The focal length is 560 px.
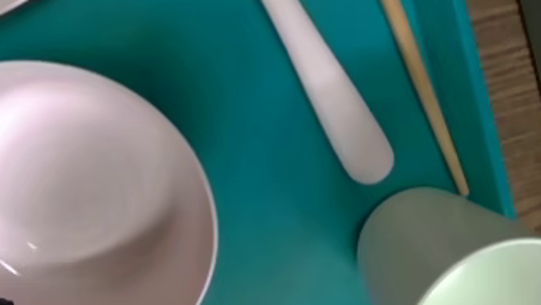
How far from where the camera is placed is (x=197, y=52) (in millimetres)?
226

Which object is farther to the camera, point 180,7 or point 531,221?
point 531,221

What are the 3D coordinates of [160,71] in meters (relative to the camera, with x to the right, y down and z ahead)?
(-0.045, -0.033, 0.227)

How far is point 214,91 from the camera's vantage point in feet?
0.76

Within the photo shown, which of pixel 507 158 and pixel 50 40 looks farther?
pixel 507 158

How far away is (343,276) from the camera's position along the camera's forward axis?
0.26m

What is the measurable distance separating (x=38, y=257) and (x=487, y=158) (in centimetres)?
19.4

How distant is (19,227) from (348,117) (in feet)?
0.47

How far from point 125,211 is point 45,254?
38 millimetres

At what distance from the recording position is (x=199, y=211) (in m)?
0.20

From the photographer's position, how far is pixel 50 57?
0.729ft

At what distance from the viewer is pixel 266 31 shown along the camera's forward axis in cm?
22.7

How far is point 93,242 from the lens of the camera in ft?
0.78

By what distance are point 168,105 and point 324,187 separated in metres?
0.08

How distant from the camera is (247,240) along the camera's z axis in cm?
25.1

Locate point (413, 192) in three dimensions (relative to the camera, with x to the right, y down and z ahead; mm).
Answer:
(63, 17, 242)

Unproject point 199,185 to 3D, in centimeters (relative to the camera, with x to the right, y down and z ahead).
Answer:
(-2.4, 1.2, 19.6)

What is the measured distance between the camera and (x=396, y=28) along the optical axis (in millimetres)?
228

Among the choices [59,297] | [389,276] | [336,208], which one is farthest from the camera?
[336,208]

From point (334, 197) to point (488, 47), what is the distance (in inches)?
3.77

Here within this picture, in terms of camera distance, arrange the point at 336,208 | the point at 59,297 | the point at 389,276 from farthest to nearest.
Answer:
the point at 336,208, the point at 59,297, the point at 389,276

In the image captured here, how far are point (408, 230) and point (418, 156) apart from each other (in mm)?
47

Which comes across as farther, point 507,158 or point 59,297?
point 507,158
